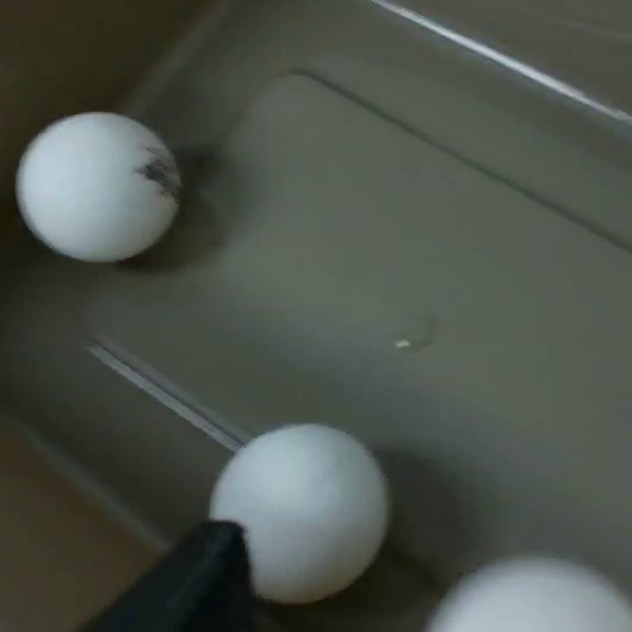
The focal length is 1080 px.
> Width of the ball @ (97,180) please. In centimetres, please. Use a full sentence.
The real width of the ball @ (97,180) is roughly 4.1 centimetres.
